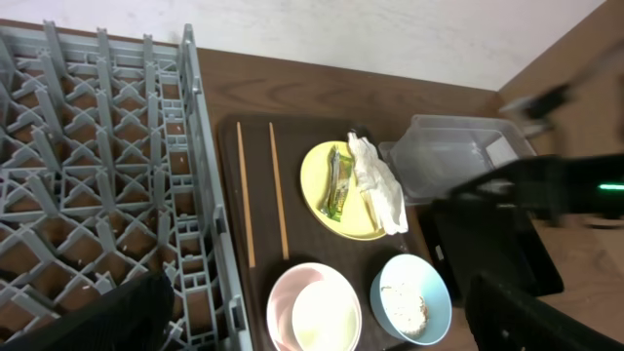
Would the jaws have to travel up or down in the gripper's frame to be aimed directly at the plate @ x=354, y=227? down
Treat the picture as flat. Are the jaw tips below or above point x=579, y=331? above
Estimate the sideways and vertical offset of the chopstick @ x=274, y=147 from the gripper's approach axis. left 6.6 centimetres / down 11.7 centimetres
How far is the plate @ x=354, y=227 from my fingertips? 42.3 centimetres
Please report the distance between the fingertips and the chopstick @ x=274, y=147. 44.1 centimetres
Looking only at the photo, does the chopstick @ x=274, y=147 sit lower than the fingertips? no
